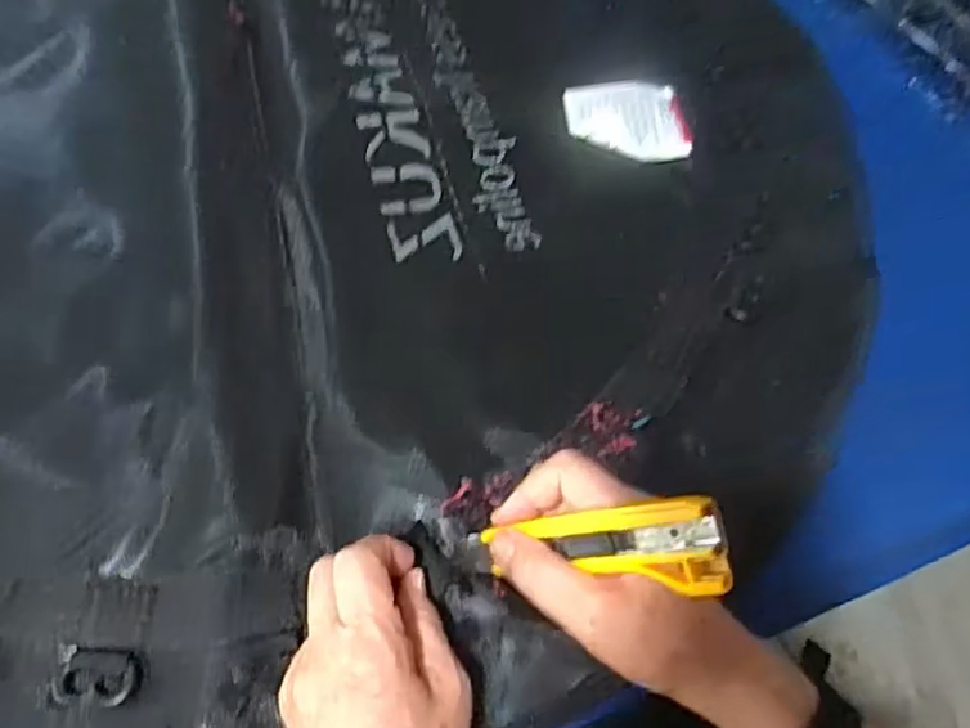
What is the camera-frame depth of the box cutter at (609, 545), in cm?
36.5
